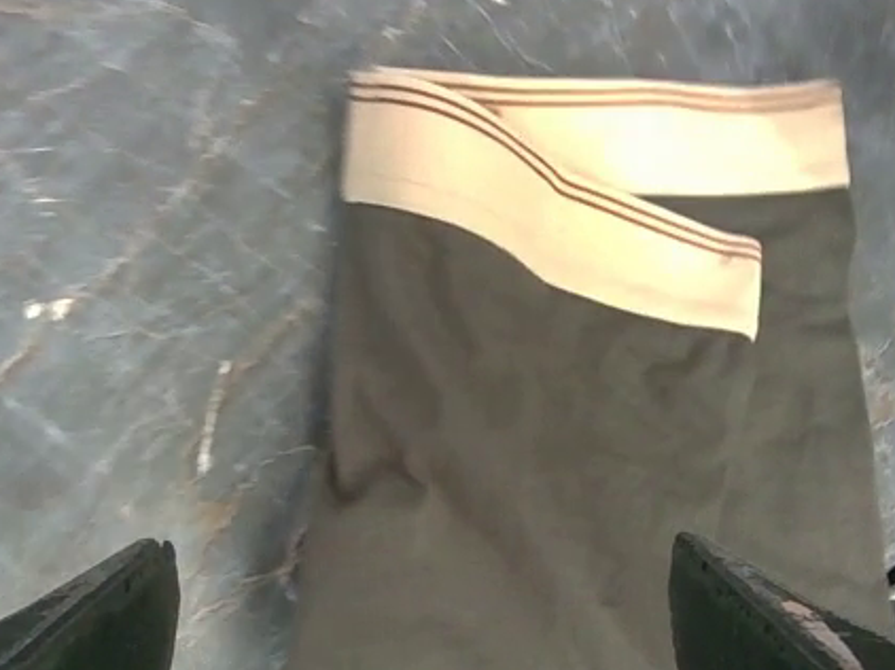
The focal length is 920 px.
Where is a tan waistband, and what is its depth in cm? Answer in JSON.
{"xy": [520, 157], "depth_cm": 26.1}
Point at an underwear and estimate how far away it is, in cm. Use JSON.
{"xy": [594, 363], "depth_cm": 28.2}
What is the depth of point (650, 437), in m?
0.29
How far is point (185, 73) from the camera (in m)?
0.27
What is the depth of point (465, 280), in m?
0.26
